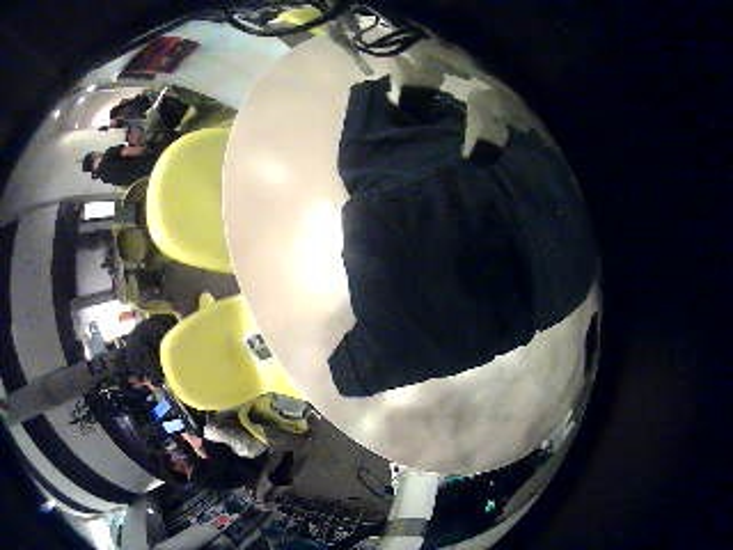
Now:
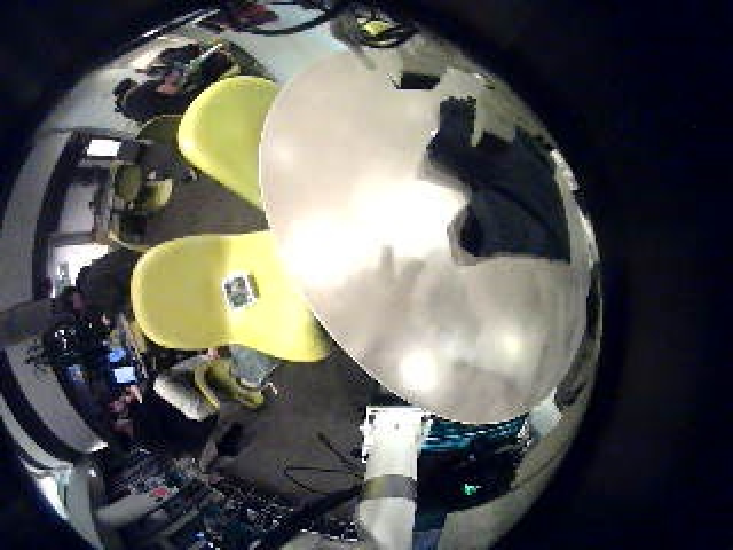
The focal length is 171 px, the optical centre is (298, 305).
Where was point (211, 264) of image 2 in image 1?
[231, 327]
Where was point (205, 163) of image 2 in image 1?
[185, 257]
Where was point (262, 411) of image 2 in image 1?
[309, 436]
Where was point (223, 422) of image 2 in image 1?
[273, 456]
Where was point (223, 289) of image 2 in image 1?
[247, 346]
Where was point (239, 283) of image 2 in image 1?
[259, 339]
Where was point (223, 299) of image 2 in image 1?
[248, 354]
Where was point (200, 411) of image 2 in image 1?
[250, 448]
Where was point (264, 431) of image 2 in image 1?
[314, 453]
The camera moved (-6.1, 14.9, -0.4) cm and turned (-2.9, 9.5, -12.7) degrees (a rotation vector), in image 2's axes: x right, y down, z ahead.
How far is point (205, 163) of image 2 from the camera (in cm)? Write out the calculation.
Match in image 1: (185, 257)
Lens distortion: too large to triangulate
Estimated depth ≈ 30.2 cm
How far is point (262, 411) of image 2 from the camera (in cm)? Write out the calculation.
Match in image 1: (309, 436)
Lens distortion: too large to triangulate
Estimated depth ≈ 144.6 cm
